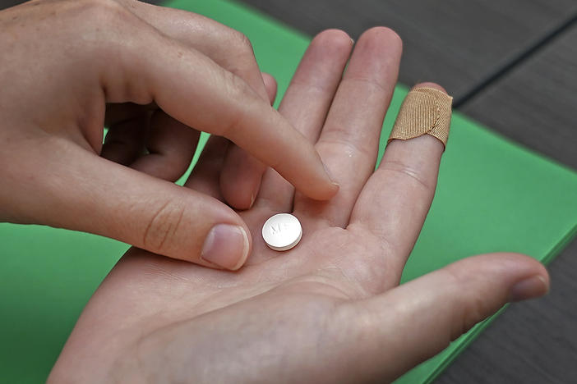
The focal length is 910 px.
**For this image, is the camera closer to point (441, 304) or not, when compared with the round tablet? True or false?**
True.

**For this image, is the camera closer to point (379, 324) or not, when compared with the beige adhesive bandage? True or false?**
True.

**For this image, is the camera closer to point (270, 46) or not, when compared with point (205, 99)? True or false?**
False.

